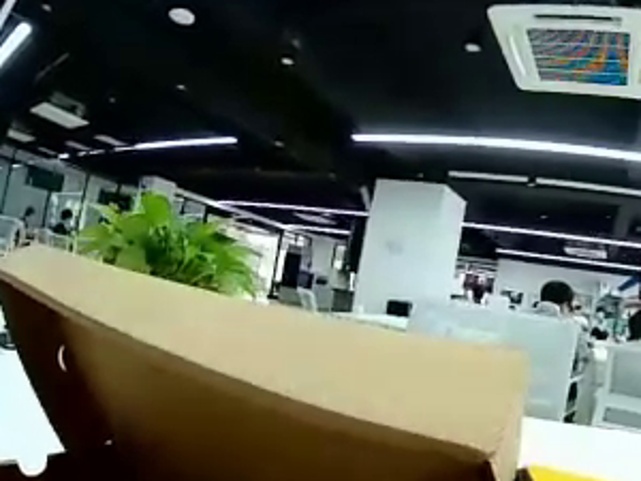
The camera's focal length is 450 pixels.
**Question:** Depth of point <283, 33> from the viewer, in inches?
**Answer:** Approximately 124.2 inches.

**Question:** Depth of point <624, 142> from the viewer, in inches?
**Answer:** Approximately 126.0 inches.

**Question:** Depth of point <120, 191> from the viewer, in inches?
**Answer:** Approximately 248.4 inches.

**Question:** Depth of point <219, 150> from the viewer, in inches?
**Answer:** Approximately 220.7 inches.

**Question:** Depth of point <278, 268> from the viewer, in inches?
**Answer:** Approximately 207.7 inches.

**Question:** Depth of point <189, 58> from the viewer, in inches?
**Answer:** Approximately 148.8 inches.

